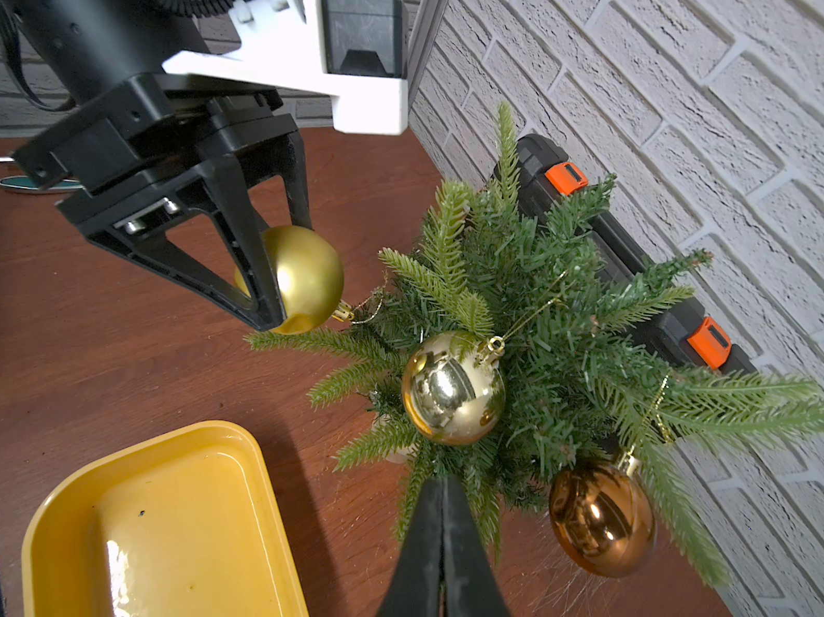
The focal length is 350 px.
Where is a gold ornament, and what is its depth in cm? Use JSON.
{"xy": [604, 525], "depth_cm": 16.2}
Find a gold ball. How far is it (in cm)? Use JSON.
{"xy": [452, 378], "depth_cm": 17.9}
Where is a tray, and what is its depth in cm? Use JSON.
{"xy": [155, 535], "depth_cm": 33.3}
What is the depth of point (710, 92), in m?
0.440
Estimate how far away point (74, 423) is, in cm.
35.0
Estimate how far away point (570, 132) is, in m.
0.592
